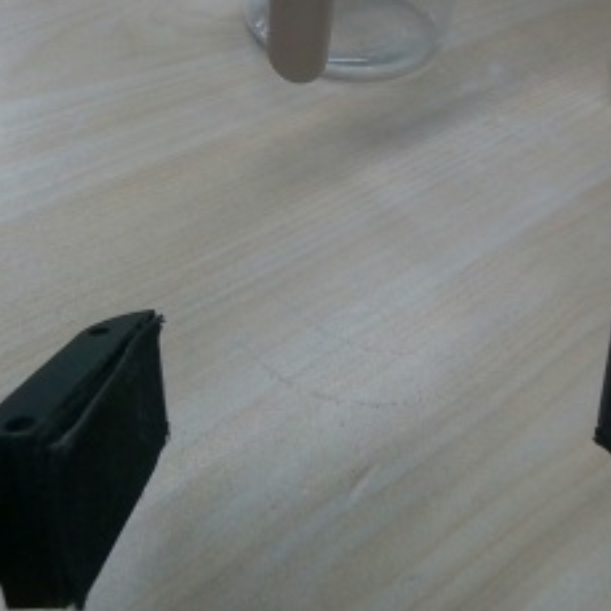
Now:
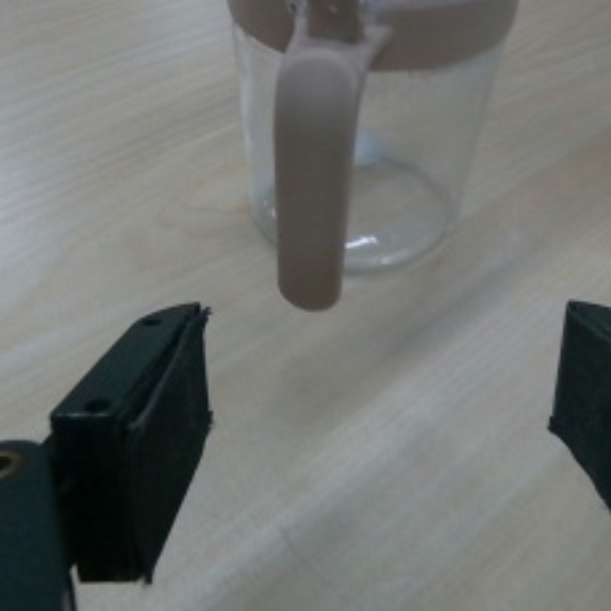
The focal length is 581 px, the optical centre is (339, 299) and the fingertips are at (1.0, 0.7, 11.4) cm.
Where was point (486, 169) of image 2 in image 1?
[474, 12]
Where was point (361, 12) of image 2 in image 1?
out of view
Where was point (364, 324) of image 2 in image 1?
[344, 118]
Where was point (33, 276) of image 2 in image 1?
[22, 49]
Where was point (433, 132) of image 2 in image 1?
out of view
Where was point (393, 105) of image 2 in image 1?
out of view
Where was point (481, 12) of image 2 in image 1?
out of view
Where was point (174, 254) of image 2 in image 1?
[166, 46]
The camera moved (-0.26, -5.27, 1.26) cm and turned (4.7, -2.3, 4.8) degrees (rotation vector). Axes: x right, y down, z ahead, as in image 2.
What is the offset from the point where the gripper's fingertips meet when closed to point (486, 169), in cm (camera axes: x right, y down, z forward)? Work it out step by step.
Match in image 1: (474, 12)
Lens distortion: small
With the camera's turn undone = (474, 12) rotated by (-4.7, 2.3, -4.8) degrees = (471, 56)
Shift in y = 56 - 169 = -113 px
Pixels from centre = 56 - 299 = -243 px
Depth = (focal length · move down - pixels from centre · move ahead) / shift = (581 · (-5.27) - (-243) · 1.26) / (-113) = (-3061.87 - (-306.18)) / (-113) = -2755.69 / (-113) = 24.4 cm
Right of the camera = (x - centre x) · depth / focal length = (486 - 339) · 24.4 / 581 = 6.2 cm
Down from the camera = (y - centre y) · depth / focal length = (169 - 299) · 24.4 / 581 = -5.5 cm
Offset = (right, down, depth) - fingertips = (6.2, -5.5, 24.4) - (1.0, 0.7, 11.4) = (5.2, -6.2, 13.0) cm
Is that point where the fingertips would close? no
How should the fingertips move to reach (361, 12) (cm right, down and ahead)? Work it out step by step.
Match in image 1: out of view, so can't triangulate
Depth ≈ 11.9 cm
Right of the camera = (x - centre x) · depth / focal length = (361 - 339) · 11.9 / 581 = 0.5 cm
Down from the camera = (y - centre y) · depth / focal length = (12 - 299) · 11.9 / 581 = -5.9 cm
Offset = (right, down, depth) - fingertips = (0.5, -5.9, 11.9) - (1.0, 0.7, 11.4) = (-0.5, -6.6, 0.5) cm
Is that point where the fingertips would close? no
